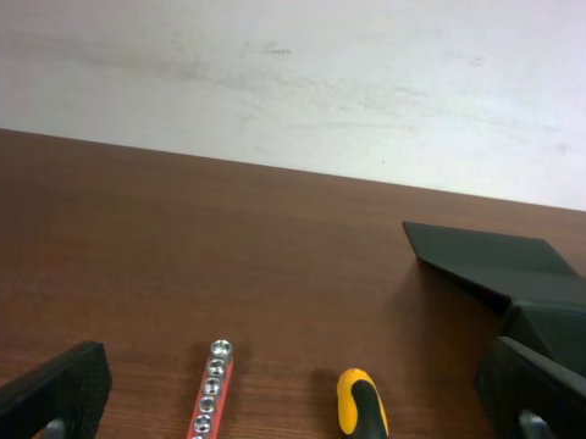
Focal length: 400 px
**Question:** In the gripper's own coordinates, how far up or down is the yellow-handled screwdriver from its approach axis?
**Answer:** down by 13.9 centimetres

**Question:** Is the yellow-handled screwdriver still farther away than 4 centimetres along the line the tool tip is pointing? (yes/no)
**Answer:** yes

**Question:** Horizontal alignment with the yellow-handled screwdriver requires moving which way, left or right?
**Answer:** right

